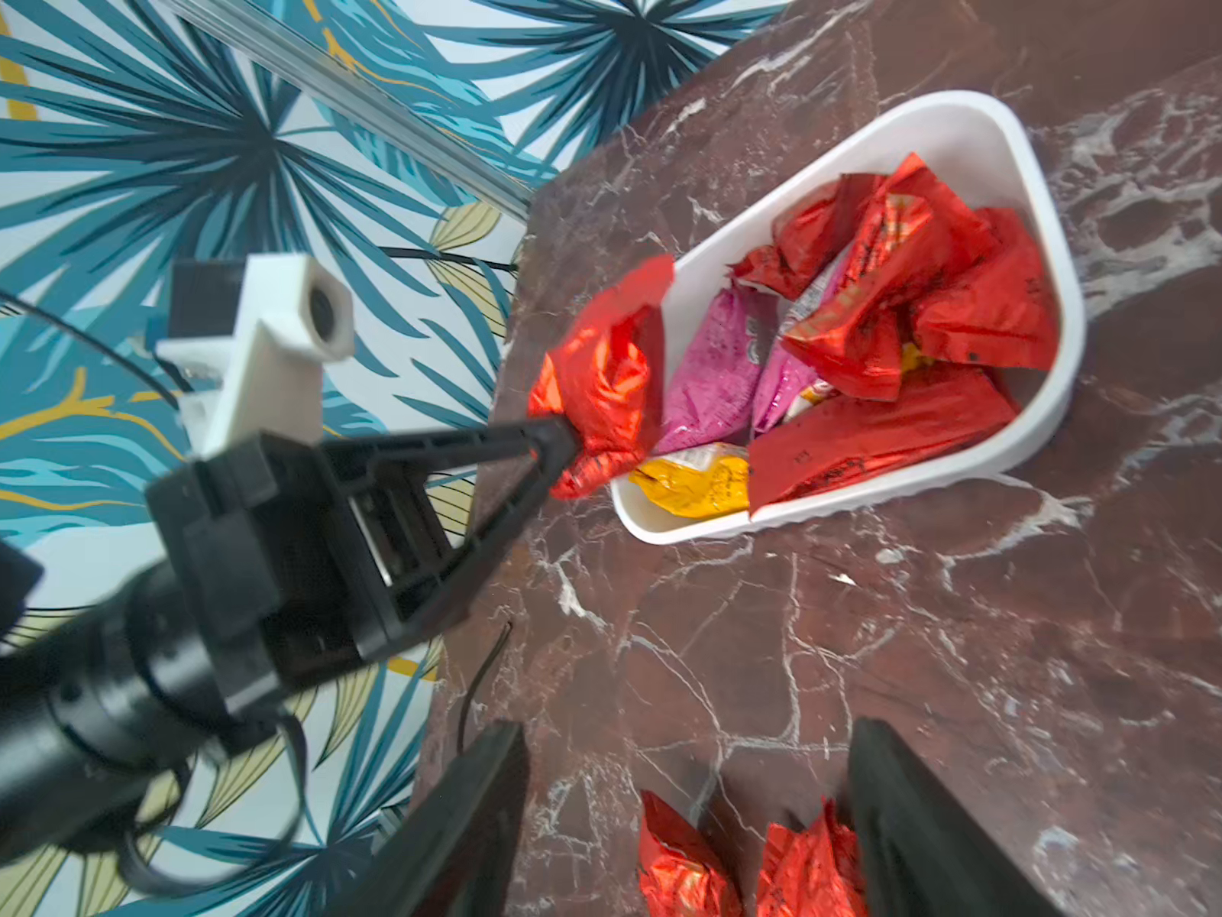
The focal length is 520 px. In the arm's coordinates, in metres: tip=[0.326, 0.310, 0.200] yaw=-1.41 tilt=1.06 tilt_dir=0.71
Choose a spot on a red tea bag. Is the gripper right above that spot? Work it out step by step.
Red tea bag: at (601, 377)
Where the gripper would land: (980, 708)
Error right in the image ≈ -0.040 m
Error up in the image ≈ 0.089 m
Image right, in the arm's axes = (cos(yaw), sin(yaw)) = (cos(-1.41), sin(-1.41)) = (0.160, -0.987)
Image up, in the arm's axes = (-sin(yaw), cos(yaw)) = (0.987, 0.160)
Move = error right × image right + error up × image up = -0.040 × (0.160, -0.987) + 0.089 × (0.987, 0.160) = (0.081, 0.054) m
Goal = tip + move = (0.326, 0.310) + (0.081, 0.054) = (0.407, 0.364) m
Distance to move = √(0.081² + 0.054²) = 0.097 m
Lined up (within 0.02 m)? 0.097 ≥ 0.02, so no
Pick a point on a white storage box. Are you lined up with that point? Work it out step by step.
White storage box: at (963, 131)
Where the gripper would land: (980, 708)
Error right in the image ≈ 0.051 m, ignoring height (the point only appears left of the landing spot because of the viewpoint)
Error up in the image ≈ 0.218 m
Image right, in the arm's axes = (cos(yaw), sin(yaw)) = (cos(-1.41), sin(-1.41)) = (0.160, -0.987)
Image up, in the arm's axes = (-sin(yaw), cos(yaw)) = (0.987, 0.160)
Move = error right × image right + error up × image up = 0.051 × (0.160, -0.987) + 0.218 × (0.987, 0.160) = (0.223, -0.015) m
Goal = tip + move = (0.326, 0.310) + (0.223, -0.015) = (0.549, 0.295) m
Distance to move = √(0.223² + (-0.015)²) = 0.224 m
Lined up (within 0.02 m)? 0.224 ≥ 0.02, so no
